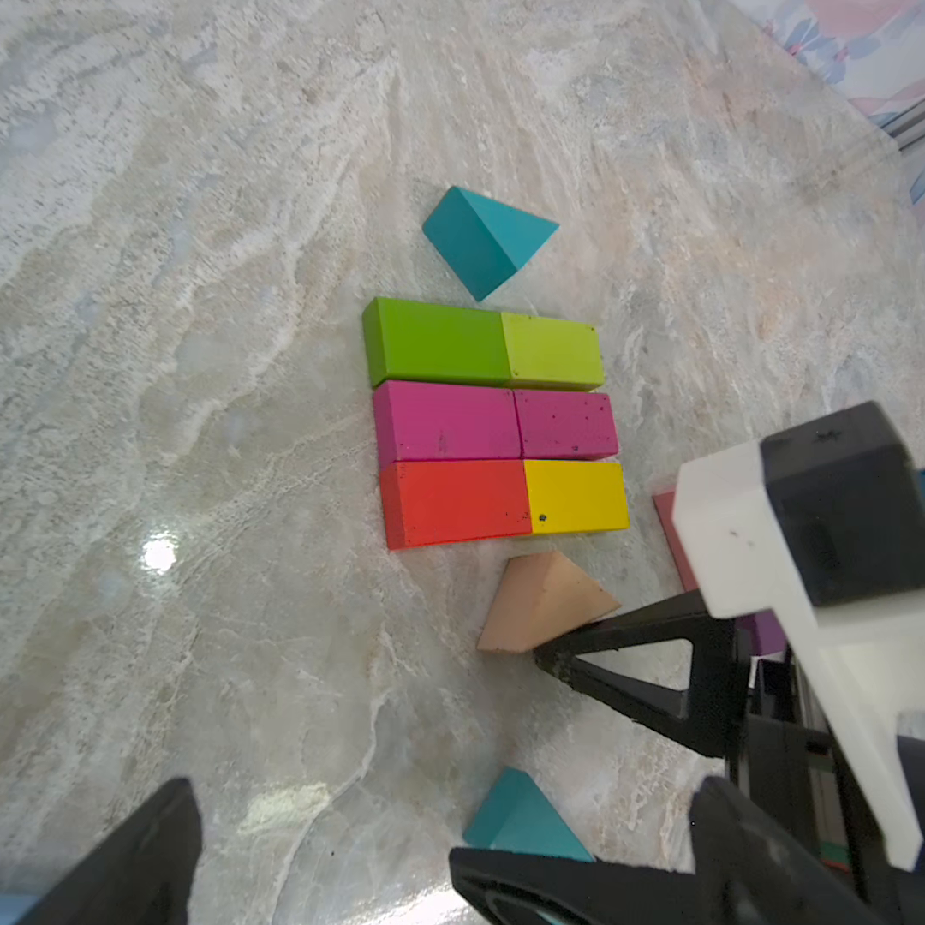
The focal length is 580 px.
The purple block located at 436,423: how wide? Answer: The estimated width of the purple block located at 436,423 is 0.028 m.
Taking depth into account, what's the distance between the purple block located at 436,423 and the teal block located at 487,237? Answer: Between the purple block located at 436,423 and the teal block located at 487,237, the distance is 0.079 m.
